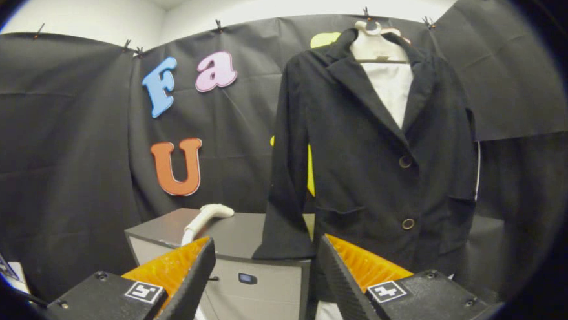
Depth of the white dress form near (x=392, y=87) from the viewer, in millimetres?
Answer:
About 336 mm.
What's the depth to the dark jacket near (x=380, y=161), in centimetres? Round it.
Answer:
About 32 cm.
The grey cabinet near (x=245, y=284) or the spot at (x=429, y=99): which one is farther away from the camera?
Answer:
The grey cabinet near (x=245, y=284).
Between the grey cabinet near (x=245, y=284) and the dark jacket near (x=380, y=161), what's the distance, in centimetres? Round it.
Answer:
About 40 cm.
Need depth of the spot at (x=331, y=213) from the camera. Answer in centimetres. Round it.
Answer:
About 33 cm.
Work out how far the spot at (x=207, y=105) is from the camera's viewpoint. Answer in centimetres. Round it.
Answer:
About 83 cm.
